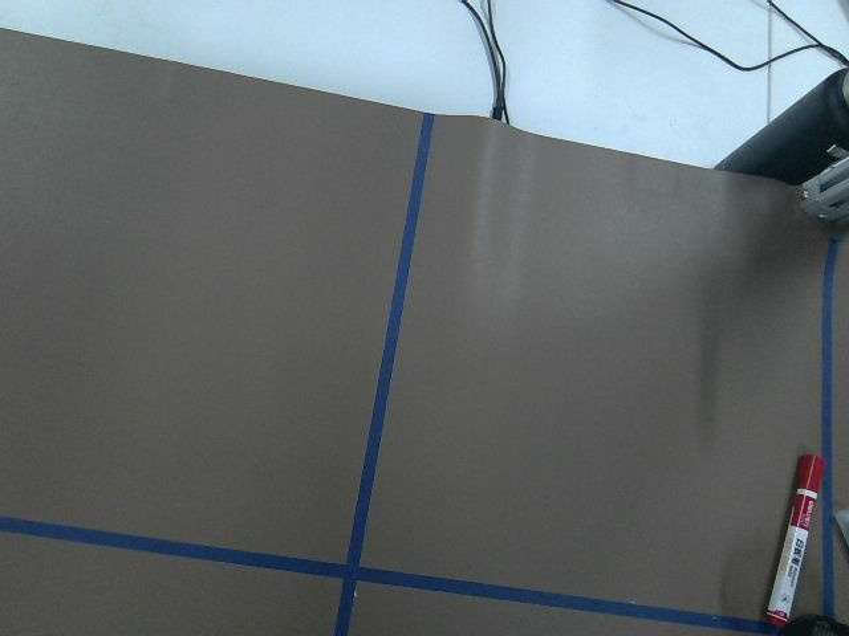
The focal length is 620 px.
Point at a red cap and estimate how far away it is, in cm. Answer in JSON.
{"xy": [812, 464], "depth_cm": 53.0}
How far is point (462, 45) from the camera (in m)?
0.705
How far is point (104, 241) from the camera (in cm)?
50.8
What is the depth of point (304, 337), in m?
0.511
